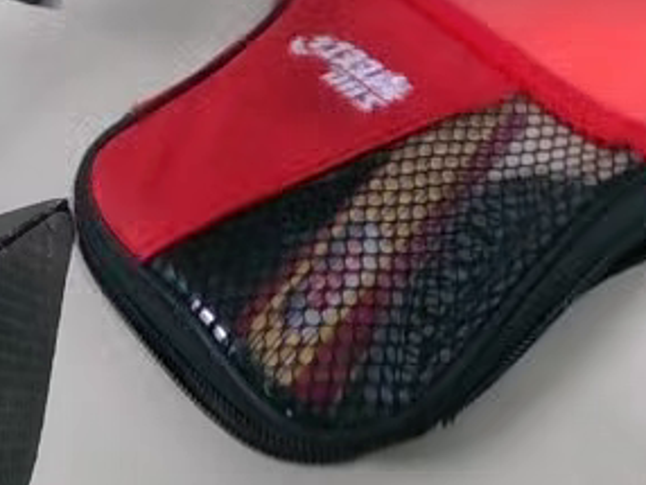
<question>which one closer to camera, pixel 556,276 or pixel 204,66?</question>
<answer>pixel 556,276</answer>
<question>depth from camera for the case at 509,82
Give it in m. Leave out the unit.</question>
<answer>0.233</answer>
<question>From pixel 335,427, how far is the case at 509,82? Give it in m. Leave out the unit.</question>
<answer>0.100</answer>
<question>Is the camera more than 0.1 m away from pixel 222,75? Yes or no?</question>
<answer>Yes.</answer>
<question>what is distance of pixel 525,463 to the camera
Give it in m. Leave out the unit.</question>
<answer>0.200</answer>
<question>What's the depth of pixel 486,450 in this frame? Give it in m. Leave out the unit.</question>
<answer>0.204</answer>
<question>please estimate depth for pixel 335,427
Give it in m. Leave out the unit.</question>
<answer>0.199</answer>
